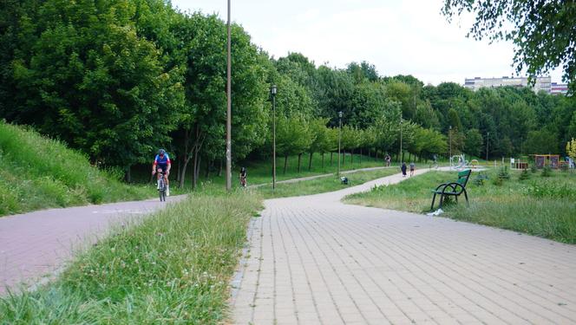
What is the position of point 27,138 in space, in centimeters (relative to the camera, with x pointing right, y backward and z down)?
(-911, -1839, -85)

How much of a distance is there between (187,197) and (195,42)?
23619 millimetres

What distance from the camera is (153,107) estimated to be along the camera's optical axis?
29.6m

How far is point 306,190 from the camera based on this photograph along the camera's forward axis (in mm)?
40469

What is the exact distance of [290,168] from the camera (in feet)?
225

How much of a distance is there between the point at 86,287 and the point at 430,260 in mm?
4293

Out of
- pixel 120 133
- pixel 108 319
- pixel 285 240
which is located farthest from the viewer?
pixel 120 133

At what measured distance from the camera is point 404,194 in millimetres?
26828

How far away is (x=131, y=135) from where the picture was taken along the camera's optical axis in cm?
2858

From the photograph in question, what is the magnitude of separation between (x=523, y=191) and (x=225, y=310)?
711 inches

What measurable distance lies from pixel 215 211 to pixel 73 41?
74.9 feet

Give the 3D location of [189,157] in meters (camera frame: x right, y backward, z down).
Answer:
(-7.21, -38.50, -0.38)

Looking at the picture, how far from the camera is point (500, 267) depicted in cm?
625

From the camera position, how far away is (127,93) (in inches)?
1105

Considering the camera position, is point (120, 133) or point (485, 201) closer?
point (485, 201)

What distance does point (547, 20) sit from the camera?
466 inches

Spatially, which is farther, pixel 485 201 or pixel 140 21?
pixel 140 21

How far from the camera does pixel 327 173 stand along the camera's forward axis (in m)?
67.4

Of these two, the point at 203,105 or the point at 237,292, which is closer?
the point at 237,292

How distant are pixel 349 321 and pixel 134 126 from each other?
2625 centimetres

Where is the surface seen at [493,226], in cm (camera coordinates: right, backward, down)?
(412, -1056, 129)

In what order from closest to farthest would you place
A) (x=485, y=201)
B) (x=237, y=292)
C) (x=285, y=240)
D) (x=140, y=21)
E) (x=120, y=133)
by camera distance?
(x=237, y=292) < (x=285, y=240) < (x=485, y=201) < (x=120, y=133) < (x=140, y=21)

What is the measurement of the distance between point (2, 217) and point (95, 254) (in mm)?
7027
